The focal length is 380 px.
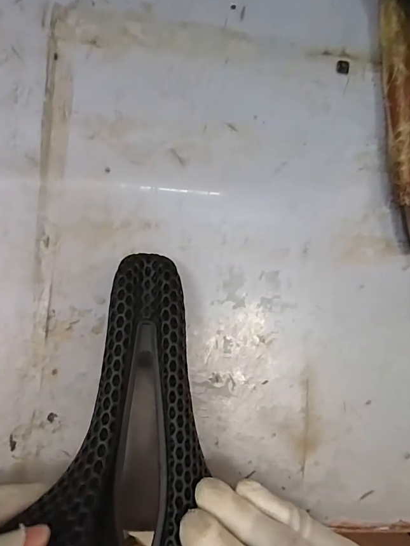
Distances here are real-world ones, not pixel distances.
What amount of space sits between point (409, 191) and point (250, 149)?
111 mm

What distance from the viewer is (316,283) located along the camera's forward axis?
0.271 meters

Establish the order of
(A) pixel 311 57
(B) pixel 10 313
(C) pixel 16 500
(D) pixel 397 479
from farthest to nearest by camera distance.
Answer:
(A) pixel 311 57 → (D) pixel 397 479 → (B) pixel 10 313 → (C) pixel 16 500

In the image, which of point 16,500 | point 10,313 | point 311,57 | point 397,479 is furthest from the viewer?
point 311,57

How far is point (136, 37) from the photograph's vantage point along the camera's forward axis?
267 millimetres

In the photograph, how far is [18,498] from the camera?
0.574 feet

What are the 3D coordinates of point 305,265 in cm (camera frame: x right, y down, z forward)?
(7.0, -0.4, 27.1)

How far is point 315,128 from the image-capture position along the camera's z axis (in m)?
0.285

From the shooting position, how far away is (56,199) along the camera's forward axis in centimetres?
24.4

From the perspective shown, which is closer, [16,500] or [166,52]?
[16,500]

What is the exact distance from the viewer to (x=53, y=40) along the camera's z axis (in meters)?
0.257

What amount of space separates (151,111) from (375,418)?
0.262m

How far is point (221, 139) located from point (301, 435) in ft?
0.690

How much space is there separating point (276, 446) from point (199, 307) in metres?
0.109

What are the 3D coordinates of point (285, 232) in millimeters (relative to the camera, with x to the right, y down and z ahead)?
(55, -27, 272)

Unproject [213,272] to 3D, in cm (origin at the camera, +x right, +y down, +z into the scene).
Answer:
(0.5, 0.0, 25.9)

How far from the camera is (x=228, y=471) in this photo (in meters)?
0.241

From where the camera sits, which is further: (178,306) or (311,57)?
(311,57)

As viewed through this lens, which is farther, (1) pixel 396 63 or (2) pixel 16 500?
(1) pixel 396 63

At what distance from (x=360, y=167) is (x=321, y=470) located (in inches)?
8.50

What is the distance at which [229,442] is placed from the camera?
9.61 inches

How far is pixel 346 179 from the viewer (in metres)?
0.284

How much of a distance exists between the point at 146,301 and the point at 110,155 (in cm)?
10.2
